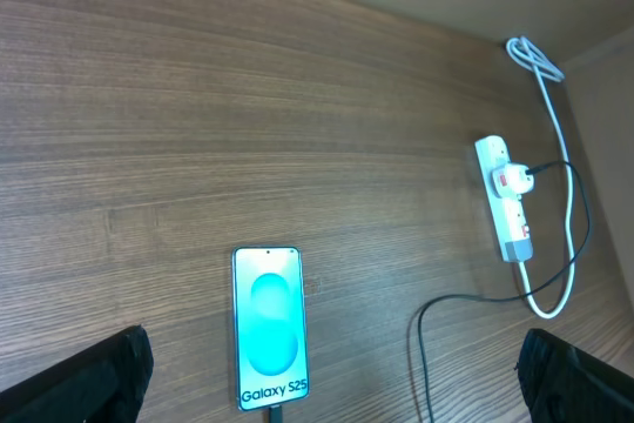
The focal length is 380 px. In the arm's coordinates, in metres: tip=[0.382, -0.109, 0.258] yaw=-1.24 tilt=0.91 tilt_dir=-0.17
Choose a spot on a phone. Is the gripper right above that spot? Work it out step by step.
Phone: pixel (268, 286)
Going straight down, the gripper lands at: (165, 335)
Offset right in the image ~ 0.085 m
Offset up in the image ~ 0.047 m
Image right, in the arm's axes = (cos(yaw), sin(yaw)) = (cos(-1.24), sin(-1.24)) = (0.325, -0.946)
Image up, in the arm's axes = (-sin(yaw), cos(yaw)) = (0.946, 0.325)
Move = offset right * image right + offset up * image up = 0.085 * (0.325, -0.946) + 0.047 * (0.946, 0.325) = (0.072, -0.065) m
Goal = tip + move = (0.382, -0.109) + (0.072, -0.065) = (0.454, -0.174) m
Length of the move = sqrt(0.072**2 + (-0.065)**2) = 0.097 m
Lined up (within 0.02 m)? 0.097 >= 0.02, so no
